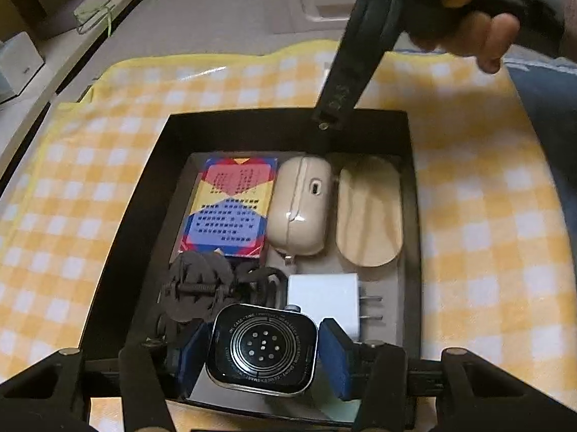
### In image pixel coordinates, with x growing rightward, does the white charger plug have a smaller x value than the colourful card pack?
No.

### After releasing the colourful card pack, which way in the camera image should the wrist move to get to the white charger plug, right or left?
Right.

### In a top-to-bottom list of what's in the photo, would the white charger plug be placed ahead of the colourful card pack?
No.

